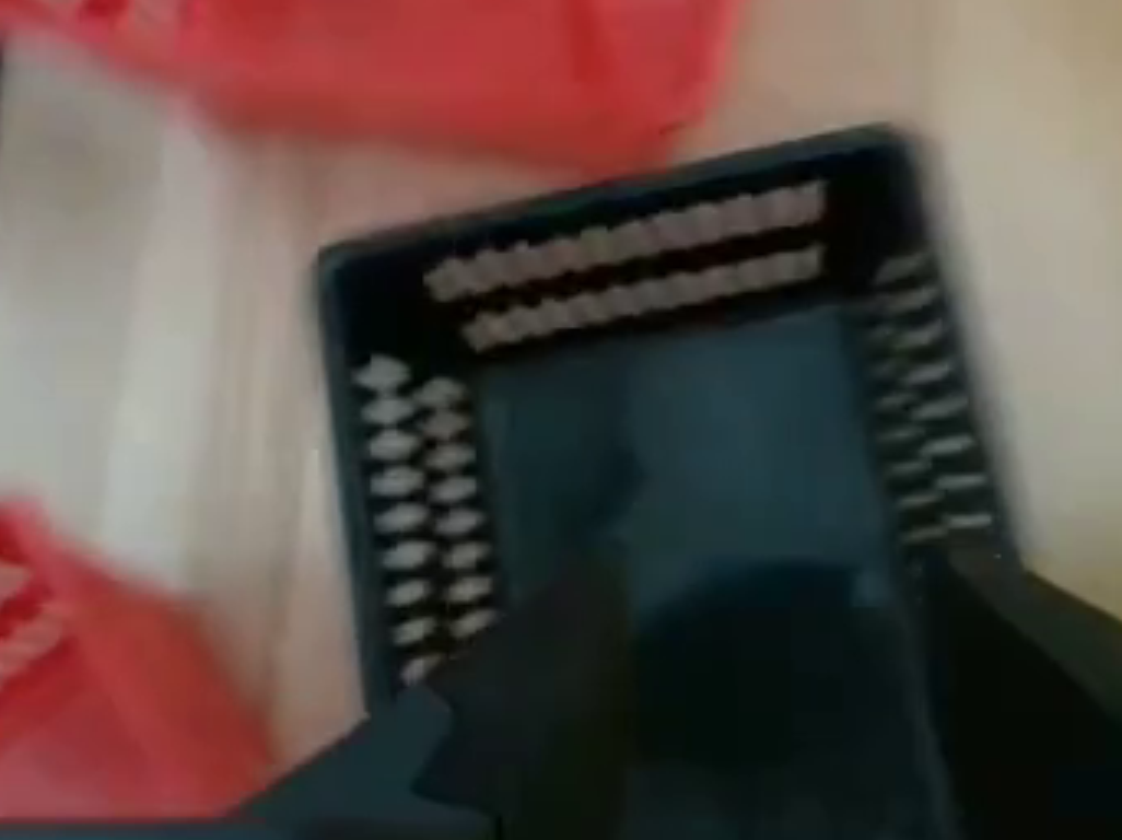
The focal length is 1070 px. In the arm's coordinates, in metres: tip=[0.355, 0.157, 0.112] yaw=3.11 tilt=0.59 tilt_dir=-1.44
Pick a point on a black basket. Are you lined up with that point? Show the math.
Black basket: at (654, 444)
Spot straight below the gripper: (795, 627)
Offset right in the image ≈ -0.029 m
Offset up in the image ≈ 0.038 m
Image right, in the arm's axes = (cos(yaw), sin(yaw)) = (cos(3.11), sin(3.11)) = (-1.000, 0.032)
Image up, in the arm's axes = (-sin(yaw), cos(yaw)) = (-0.032, -1.000)
Move = offset right · image right + offset up · image up = -0.029 · (-1.000, 0.032) + 0.038 · (-0.032, -1.000) = (0.028, -0.039) m
New position = tip + move = (0.355, 0.157) + (0.028, -0.039) = (0.383, 0.118) m
Length of the move = √(0.028² + (-0.039)²) = 0.048 m
Lined up (within 0.02 m)? 0.048 ≥ 0.02, so no
